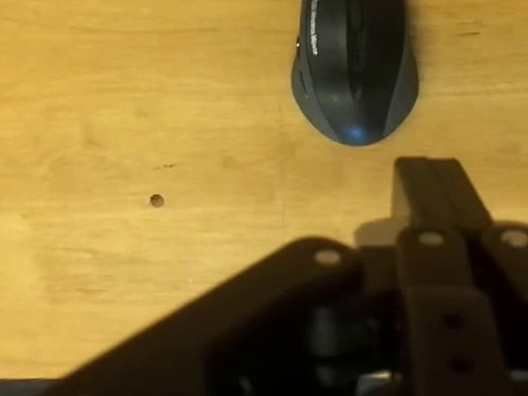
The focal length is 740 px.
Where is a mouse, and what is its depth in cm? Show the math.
Location: (355, 82)
Endpoints: (295, 58), (414, 58)
Size in pixels = 414 − 295 = 119 px
True size ≈ 6.3 cm
Distance = focal length × true size / size in pixels = 740 × 6.3 / 119 = 39.2 cm
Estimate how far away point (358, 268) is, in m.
0.123
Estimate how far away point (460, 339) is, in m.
0.094
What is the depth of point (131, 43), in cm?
42.2
